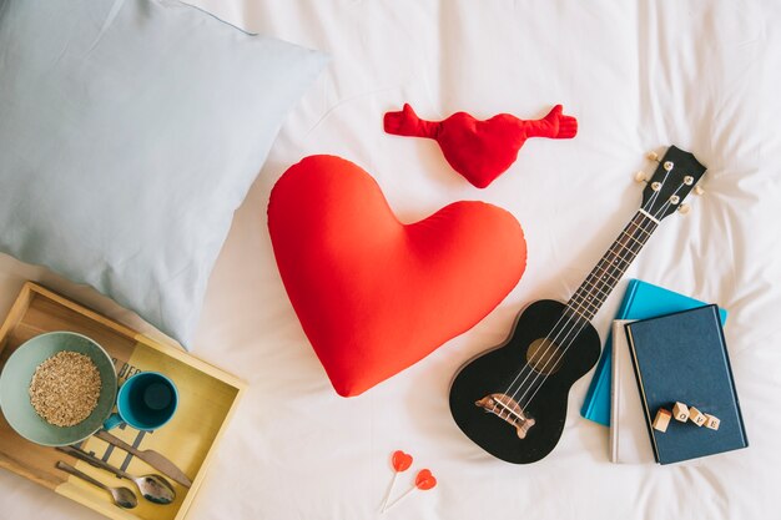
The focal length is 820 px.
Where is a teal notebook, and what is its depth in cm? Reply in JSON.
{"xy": [631, 309], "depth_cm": 117.8}
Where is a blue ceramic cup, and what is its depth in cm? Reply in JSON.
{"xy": [145, 402], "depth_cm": 114.2}
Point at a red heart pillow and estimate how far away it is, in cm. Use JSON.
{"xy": [383, 268], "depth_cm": 109.7}
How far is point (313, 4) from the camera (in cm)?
118.0
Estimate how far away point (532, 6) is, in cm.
119.2
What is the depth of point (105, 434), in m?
1.15
